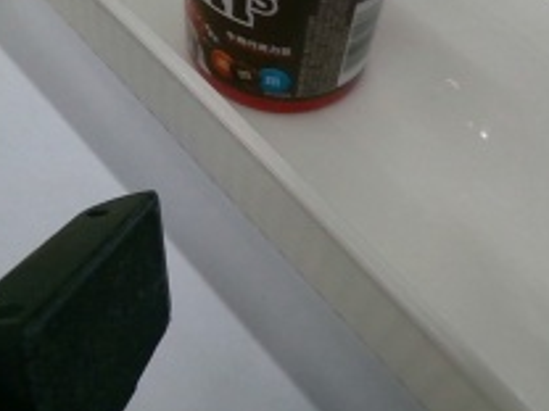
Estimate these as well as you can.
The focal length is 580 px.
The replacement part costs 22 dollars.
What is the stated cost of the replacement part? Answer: The replacement part costs 22 dollars.
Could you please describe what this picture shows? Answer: The picture shows the lower part of a dark brown and red container with a printed label standing near the edge of a glossy white surface, with a black gripper part at the lower left.
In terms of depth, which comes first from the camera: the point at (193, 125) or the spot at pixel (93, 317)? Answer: the spot at pixel (93, 317)
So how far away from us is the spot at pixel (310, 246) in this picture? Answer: 15 cm
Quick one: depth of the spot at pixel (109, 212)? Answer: 9 cm
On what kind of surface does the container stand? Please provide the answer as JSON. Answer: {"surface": "glossy white flat surface with a raised edge"}
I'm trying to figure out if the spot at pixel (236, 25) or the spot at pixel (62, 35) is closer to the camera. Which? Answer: the spot at pixel (236, 25)
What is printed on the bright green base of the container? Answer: The container's base is red, not green.
